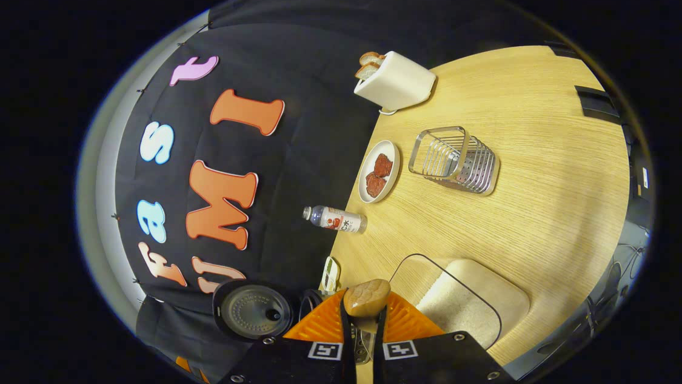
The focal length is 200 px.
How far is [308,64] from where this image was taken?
0.592 m

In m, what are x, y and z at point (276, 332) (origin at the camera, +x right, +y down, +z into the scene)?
(-0.179, 0.399, 0.348)

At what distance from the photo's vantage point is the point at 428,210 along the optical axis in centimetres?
33.8

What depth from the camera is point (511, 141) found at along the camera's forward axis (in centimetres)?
18.0

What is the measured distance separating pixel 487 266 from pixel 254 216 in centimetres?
75.0

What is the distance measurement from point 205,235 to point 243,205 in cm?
25.8

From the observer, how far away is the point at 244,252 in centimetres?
73.3

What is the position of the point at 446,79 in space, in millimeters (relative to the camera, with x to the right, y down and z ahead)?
(241, -316, 339)

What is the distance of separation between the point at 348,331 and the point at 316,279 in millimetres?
899

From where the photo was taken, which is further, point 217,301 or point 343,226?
point 343,226

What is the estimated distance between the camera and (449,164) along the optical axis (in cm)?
27.0

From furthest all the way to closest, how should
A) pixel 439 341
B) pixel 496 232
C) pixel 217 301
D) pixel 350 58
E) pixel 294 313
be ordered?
1. pixel 350 58
2. pixel 294 313
3. pixel 217 301
4. pixel 496 232
5. pixel 439 341

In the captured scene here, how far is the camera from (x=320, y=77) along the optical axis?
61.9cm

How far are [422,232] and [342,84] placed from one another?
65.7cm

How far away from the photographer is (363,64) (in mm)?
380

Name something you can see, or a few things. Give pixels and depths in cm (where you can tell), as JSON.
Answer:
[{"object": "wire chopstick holder", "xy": [456, 160]}, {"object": "table", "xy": [547, 181]}, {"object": "bread", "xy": [366, 298], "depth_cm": 10.0}, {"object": "white toaster", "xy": [392, 81], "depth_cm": 34.7}, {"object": "small bottle", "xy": [334, 218], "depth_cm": 51.7}, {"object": "clear rice container", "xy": [468, 296]}]

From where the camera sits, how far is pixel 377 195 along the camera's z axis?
0.527 metres

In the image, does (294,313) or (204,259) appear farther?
(204,259)
